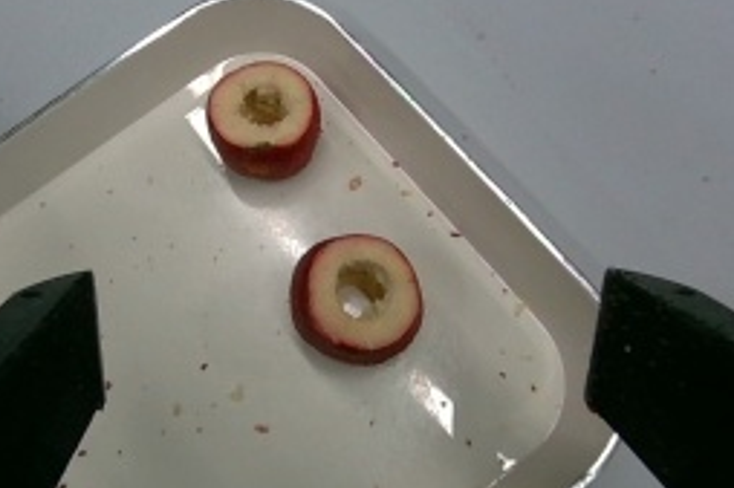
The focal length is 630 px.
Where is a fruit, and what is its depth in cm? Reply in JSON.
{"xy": [353, 290], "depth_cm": 15.8}
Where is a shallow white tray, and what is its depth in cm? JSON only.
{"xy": [287, 477], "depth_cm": 14.8}
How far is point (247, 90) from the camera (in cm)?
16.0
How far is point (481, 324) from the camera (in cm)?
15.5
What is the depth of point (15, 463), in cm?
7.3
